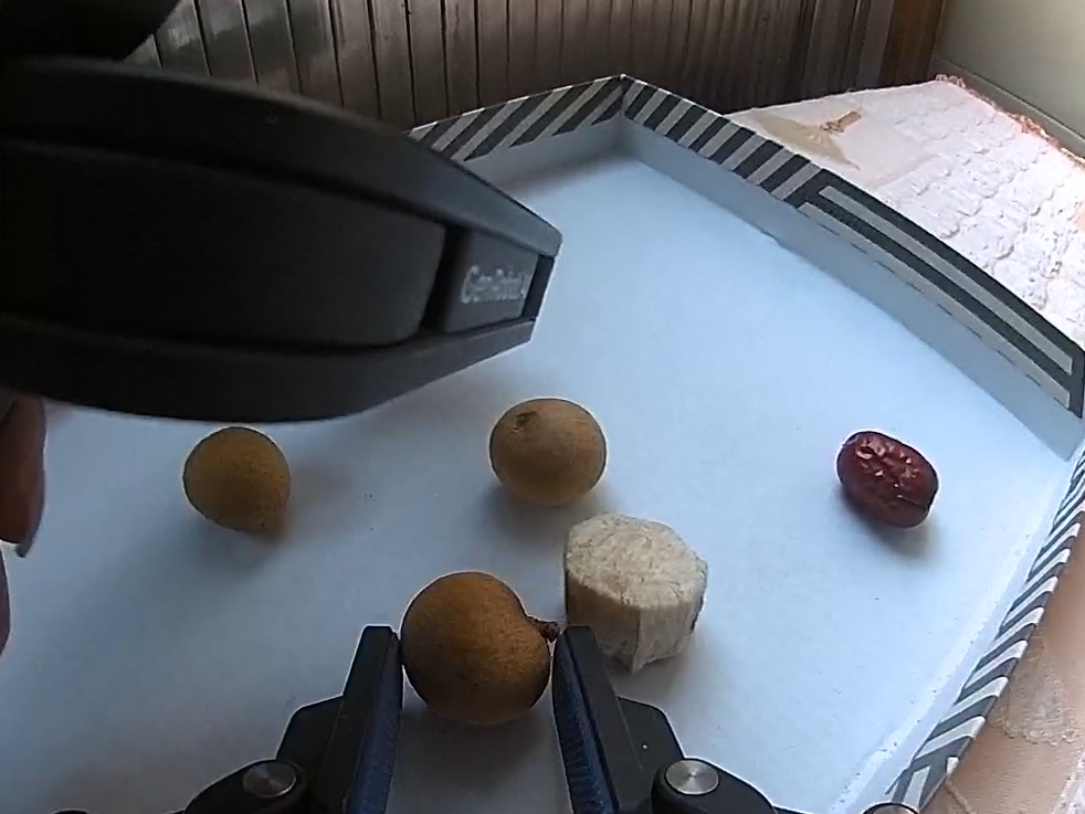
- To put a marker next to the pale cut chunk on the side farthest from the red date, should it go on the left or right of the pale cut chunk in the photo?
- Left
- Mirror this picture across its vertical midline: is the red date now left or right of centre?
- Left
